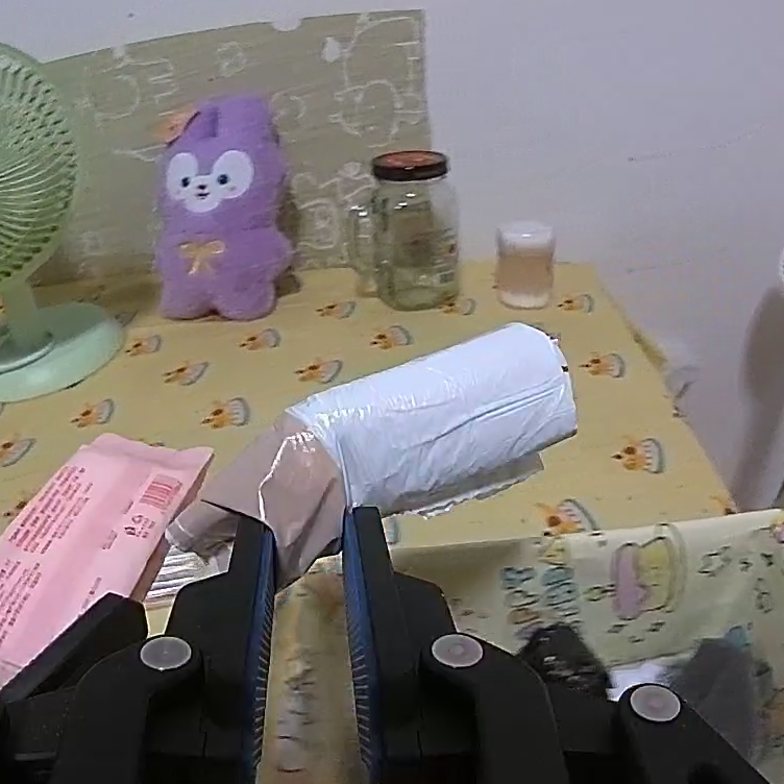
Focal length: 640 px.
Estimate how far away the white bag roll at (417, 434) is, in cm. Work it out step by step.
Physical span ≈ 9.2 cm
Edges: (176, 544), (565, 367)
Apparent span = √((565 - 176)² + (544 - 367)²) = 427 px
Depth = focal length × physical span / apparent span = 640 × 9.2 / 427 = 13.8 cm
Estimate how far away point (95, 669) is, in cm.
7.5
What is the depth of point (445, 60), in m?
0.605
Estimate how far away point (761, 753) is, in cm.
17.1
